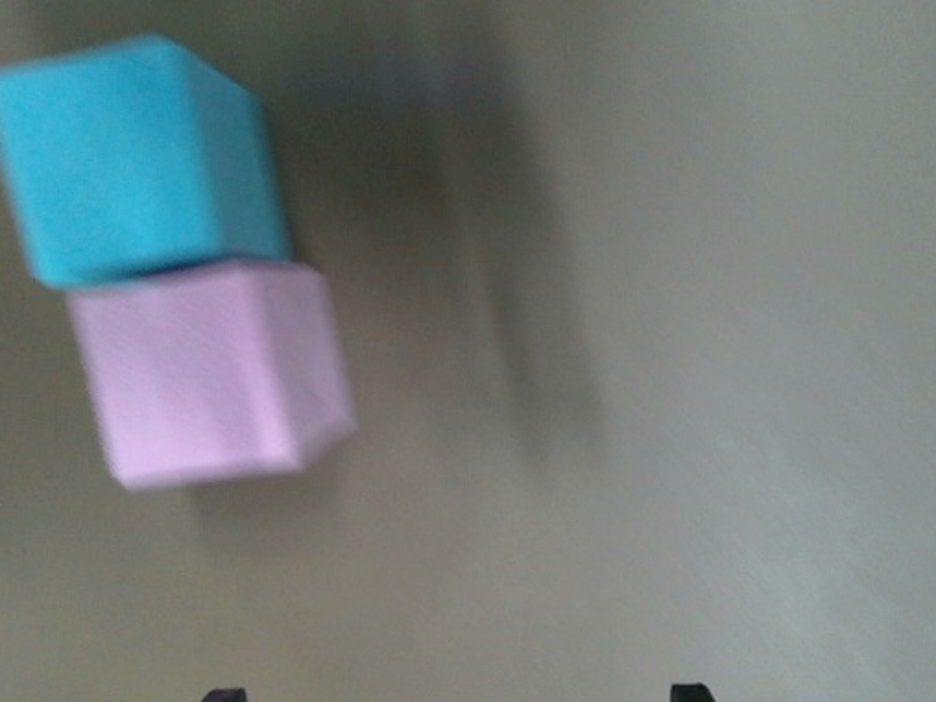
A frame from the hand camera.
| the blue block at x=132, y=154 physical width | 84 millimeters. |
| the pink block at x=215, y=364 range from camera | 213 millimeters. |
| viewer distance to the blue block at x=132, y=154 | 210 millimeters. |
